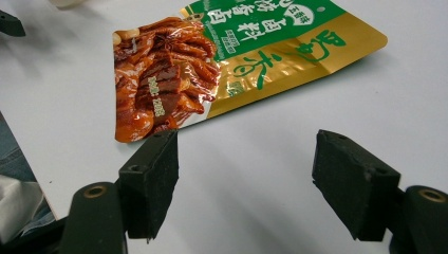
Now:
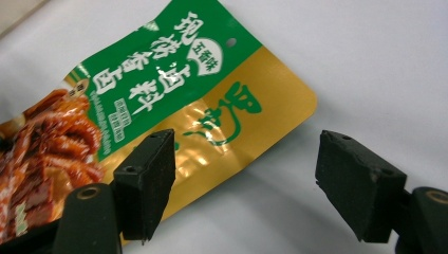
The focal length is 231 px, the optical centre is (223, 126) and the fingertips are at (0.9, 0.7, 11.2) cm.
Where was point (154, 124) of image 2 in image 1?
[259, 47]
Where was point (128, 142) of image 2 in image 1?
[239, 54]
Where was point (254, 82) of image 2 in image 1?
[340, 30]
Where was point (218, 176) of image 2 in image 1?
[313, 75]
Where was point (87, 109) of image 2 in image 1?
[202, 31]
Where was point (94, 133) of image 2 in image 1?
[211, 45]
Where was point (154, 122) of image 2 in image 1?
[259, 46]
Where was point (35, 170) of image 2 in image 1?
[162, 59]
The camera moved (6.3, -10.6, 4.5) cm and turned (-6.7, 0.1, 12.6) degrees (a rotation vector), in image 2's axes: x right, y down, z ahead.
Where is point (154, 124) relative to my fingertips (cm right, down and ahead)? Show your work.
Same point in image 1: (259, 47)
Lens distortion: small
With the camera's turn undone = (259, 47) rotated by (6.7, -0.1, -12.6) degrees = (238, 9)
Parallax in y = 9 − 124 = -115 px
Pixels from centre = 9 − 126 = -117 px
Depth = (focal length × move down − pixels from centre × move ahead) / parallax = (231 × (-10.6) − (-117) × 4.5) / (-115) = (-2448.6 − (-526.5)) / (-115) = -1922.1 / (-115) = 16.7 cm
Right of the camera = (x − centre x) × depth / focal length = (154 − 223) × 16.7 / 231 = -5.0 cm
Down from the camera = (y − centre y) × depth / focal length = (124 − 126) × 16.7 / 231 = -0.1 cm
From the fingertips = (right, down, depth) − fingertips = (-5.0, -0.1, 16.7) − (0.9, 0.7, 11.2) = (-5.9, -0.8, 5.5) cm
Between the fingers? no
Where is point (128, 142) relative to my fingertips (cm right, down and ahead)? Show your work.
Same point in image 1: (239, 54)
Lens distortion: small
With the camera's turn undone = (239, 54) rotated by (6.7, -0.1, -12.6) degrees = (219, 21)
Parallax in y = 21 − 142 = -121 px
Pixels from centre = 21 − 126 = -105 px
Depth = (focal length × move down − pixels from centre × move ahead) / parallax = (231 × (-10.6) − (-105) × 4.5) / (-121) = (-2448.6 − (-472.5)) / (-121) = -1976.1 / (-121) = 16.3 cm
Right of the camera = (x − centre x) × depth / focal length = (128 − 223) × 16.3 / 231 = -6.7 cm
Down from the camera = (y − centre y) × depth / focal length = (142 − 126) × 16.3 / 231 = 1.1 cm
From the fingertips = (right, down, depth) − fingertips = (-6.7, 1.1, 16.3) − (0.9, 0.7, 11.2) = (-7.6, 0.4, 5.1) cm
Between the fingers? no
